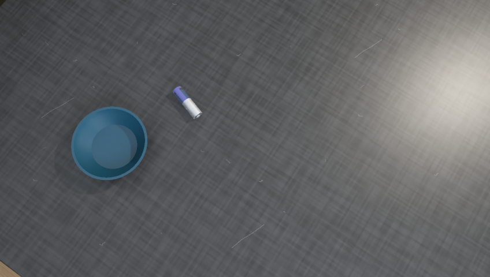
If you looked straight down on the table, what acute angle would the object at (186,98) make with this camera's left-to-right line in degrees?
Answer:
51
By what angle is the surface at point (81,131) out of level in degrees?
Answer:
57
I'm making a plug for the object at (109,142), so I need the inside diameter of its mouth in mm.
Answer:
93
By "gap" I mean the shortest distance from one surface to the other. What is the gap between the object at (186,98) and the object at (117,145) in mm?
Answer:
61
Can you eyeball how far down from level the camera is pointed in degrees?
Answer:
75
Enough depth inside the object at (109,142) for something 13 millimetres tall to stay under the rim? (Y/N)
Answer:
Y
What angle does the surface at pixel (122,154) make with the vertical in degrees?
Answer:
90
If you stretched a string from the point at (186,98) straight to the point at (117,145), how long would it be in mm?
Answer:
113
